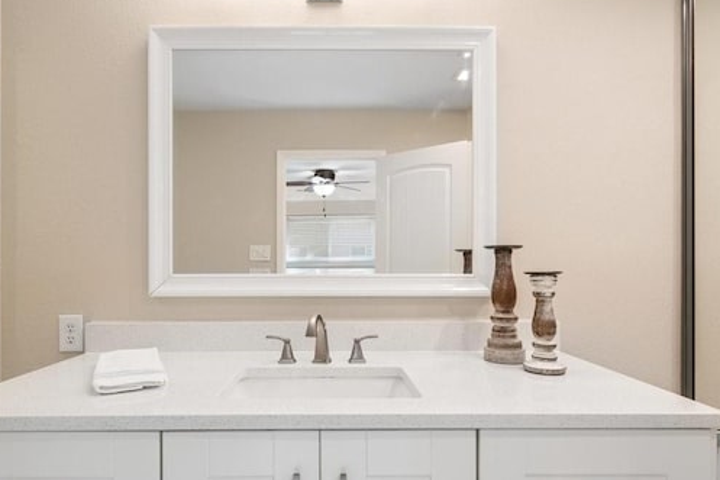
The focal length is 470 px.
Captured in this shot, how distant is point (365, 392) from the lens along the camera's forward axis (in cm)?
130

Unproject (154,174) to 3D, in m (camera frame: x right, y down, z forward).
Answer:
(-0.65, -0.21, 1.46)

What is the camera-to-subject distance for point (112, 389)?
3.30 feet

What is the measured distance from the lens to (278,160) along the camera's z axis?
1.49 metres

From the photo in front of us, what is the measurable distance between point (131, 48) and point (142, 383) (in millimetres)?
1068

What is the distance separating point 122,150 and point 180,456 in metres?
1.02

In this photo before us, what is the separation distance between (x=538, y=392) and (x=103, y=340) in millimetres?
1261

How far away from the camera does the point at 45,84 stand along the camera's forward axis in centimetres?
147

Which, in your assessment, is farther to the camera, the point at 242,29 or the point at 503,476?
the point at 242,29

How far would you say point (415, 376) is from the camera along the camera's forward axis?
1211 mm

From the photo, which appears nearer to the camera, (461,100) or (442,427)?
(442,427)

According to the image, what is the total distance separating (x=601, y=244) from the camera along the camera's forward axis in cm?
156

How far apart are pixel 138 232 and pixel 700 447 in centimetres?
153

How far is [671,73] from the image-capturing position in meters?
1.58

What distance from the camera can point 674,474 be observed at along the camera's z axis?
3.02 feet

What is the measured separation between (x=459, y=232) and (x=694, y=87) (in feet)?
2.84

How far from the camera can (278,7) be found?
5.00ft

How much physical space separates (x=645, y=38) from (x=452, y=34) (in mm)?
632

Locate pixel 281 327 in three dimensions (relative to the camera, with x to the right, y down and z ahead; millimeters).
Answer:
(-252, 279, 1481)

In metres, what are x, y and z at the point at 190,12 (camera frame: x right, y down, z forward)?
(-0.55, -0.73, 1.51)
